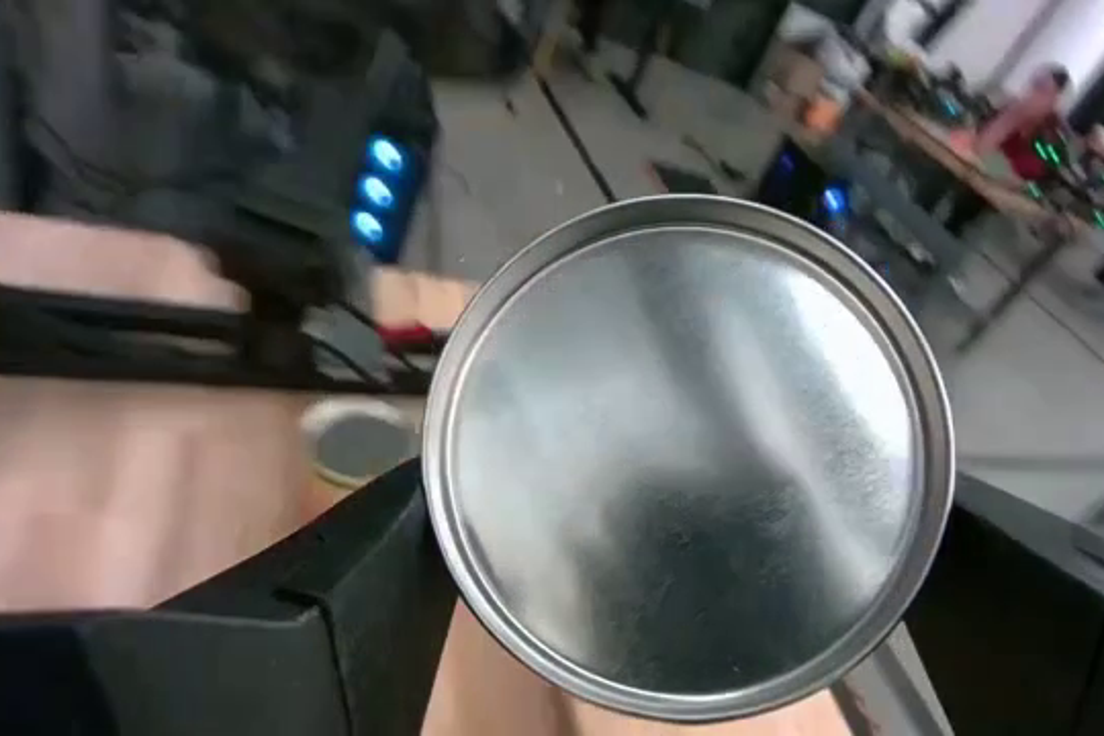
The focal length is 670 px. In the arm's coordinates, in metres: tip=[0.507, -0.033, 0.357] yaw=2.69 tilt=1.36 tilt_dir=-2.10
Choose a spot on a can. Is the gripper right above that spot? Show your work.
Can: pixel (690, 436)
Where the gripper would land: (690, 479)
Offset right in the image ≈ -0.008 m
Offset up in the image ≈ -0.007 m (measured parallel to the ground, though from here the point appears above the landing spot)
Image right, in the arm's axes = (cos(yaw), sin(yaw)) = (cos(2.69), sin(2.69)) = (-0.900, 0.436)
Image up, in the arm's axes = (-sin(yaw), cos(yaw)) = (-0.436, -0.900)
Move = offset right × image right + offset up × image up = -0.008 × (-0.900, 0.436) + (-0.007) × (-0.436, -0.900) = (0.010, 0.003) m
Target = tip + move = (0.507, -0.033) + (0.010, 0.003) = (0.517, -0.030) m
Length of the move = √(0.010² + 0.003²) = 0.010 m
Lined up (within 0.02 m)? 0.010 < 0.02, so yes
